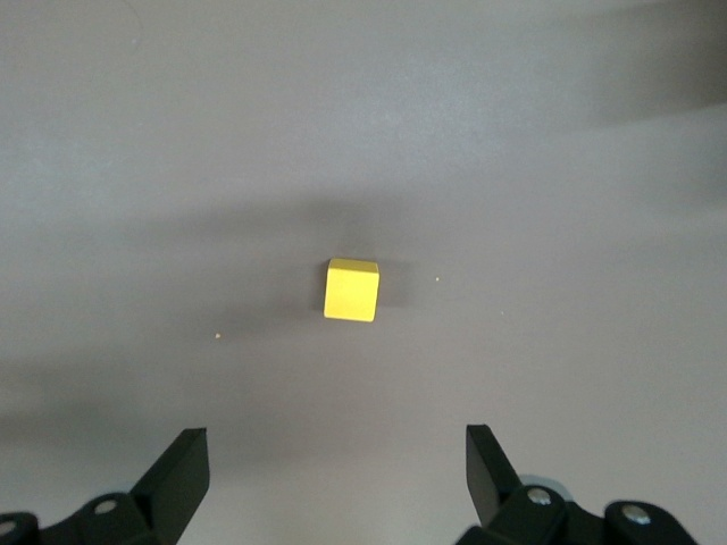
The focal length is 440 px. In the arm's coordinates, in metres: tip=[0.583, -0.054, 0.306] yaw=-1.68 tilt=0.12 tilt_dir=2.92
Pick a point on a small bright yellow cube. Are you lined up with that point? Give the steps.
Small bright yellow cube: pixel (352, 284)
Spot straight below the gripper: (355, 274)
Offset right in the picture ≈ -0.003 m
Offset up in the picture ≈ -0.010 m
Picture right, in the arm's axes = (cos(yaw), sin(yaw)) = (cos(-1.68), sin(-1.68)) = (-0.109, -0.994)
Picture up, in the arm's axes = (-sin(yaw), cos(yaw)) = (0.994, -0.109)
Move = offset right · picture right + offset up · picture up = -0.003 · (-0.109, -0.994) + (-0.010) · (0.994, -0.109) = (-0.010, 0.004) m
New position = tip + move = (0.583, -0.054) + (-0.010, 0.004) = (0.573, -0.050) m
Distance to move = √((-0.010)² + 0.004²) = 0.011 m
Lined up (within 0.02 m)? 0.011 < 0.02, so yes
